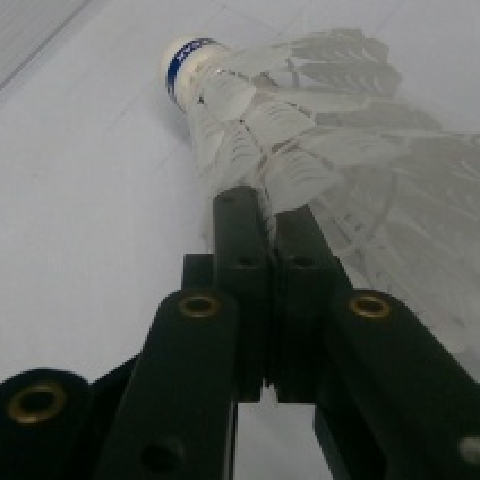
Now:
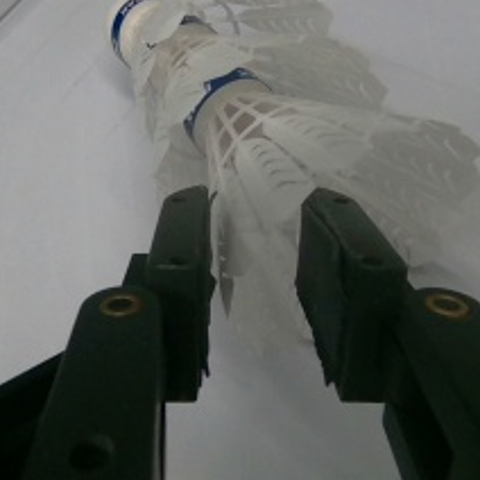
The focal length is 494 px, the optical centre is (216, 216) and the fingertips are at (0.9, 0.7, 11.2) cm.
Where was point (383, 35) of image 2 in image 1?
[442, 84]
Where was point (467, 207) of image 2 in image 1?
out of view
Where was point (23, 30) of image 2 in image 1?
[70, 53]
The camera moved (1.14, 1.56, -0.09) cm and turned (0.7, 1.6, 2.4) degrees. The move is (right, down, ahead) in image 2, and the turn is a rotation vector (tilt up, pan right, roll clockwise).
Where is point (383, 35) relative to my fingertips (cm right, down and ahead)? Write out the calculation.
Match in image 1: (442, 84)
Lens distortion: small
With the camera's turn undone = (442, 84) rotated by (-0.7, -1.6, -2.4) degrees = (419, 83)
Shift in y = 83 - 35 = 48 px
Pixels from centre = 83 - 216 = -133 px
Depth = (focal length * move down - pixels from centre * move ahead) / shift = (494 * 1.56 - (-133) * (-0.09)) / 48 = (770.64 - 11.97) / 48 = 758.67 / 48 = 15.8 cm
Right of the camera = (x - centre x) * depth / focal length = (383 - 216) * 15.8 / 494 = 5.3 cm
Down from the camera = (y - centre y) * depth / focal length = (35 - 216) * 15.8 / 494 = -5.8 cm
From the fingertips = (right, down, depth) - fingertips = (5.3, -5.8, 15.8) - (0.9, 0.7, 11.2) = (4.4, -6.5, 4.6) cm
Between the fingers? no
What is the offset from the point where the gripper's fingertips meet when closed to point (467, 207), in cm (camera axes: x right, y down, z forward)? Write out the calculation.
Match in image 1: out of view, so can't triangulate
Depth by eye ~ 12.5 cm
Right of the camera = (x - centre x) * depth / focal length = (467 - 216) * 12.5 / 494 = 6.4 cm
Down from the camera = (y - centre y) * depth / focal length = (207 - 216) * 12.5 / 494 = -0.2 cm
From the fingertips = (right, down, depth) - fingertips = (6.4, -0.2, 12.5) - (0.9, 0.7, 11.2) = (5.5, -0.9, 1.3) cm
Between the fingers? no
